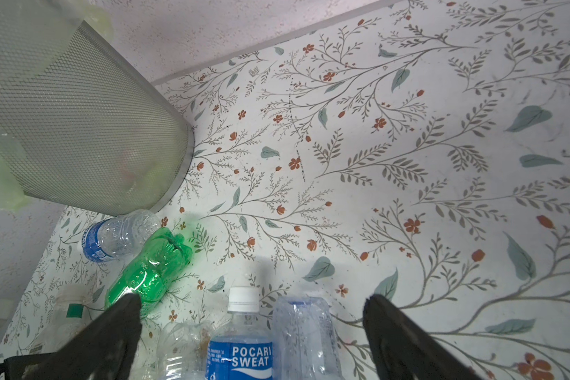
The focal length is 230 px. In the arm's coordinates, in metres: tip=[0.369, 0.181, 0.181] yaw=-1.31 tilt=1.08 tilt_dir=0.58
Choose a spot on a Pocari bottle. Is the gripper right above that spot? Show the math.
Pocari bottle: at (240, 355)
Spot straight below the gripper: (345, 318)
Offset right in the picture ≈ -0.079 m
Offset up in the picture ≈ -0.027 m
Picture right, in the arm's axes = (cos(yaw), sin(yaw)) = (cos(-1.31), sin(-1.31)) = (0.258, -0.966)
Picture up, in the arm's axes = (-sin(yaw), cos(yaw)) = (0.966, 0.258)
Move = offset right · picture right + offset up · picture up = -0.079 · (0.258, -0.966) + (-0.027) · (0.966, 0.258) = (-0.046, 0.069) m
Goal = tip + move = (0.369, 0.181) + (-0.046, 0.069) = (0.323, 0.250) m
Length of the move = √((-0.046)² + 0.069²) = 0.083 m
Lined up (within 0.02 m)? 0.083 ≥ 0.02, so no
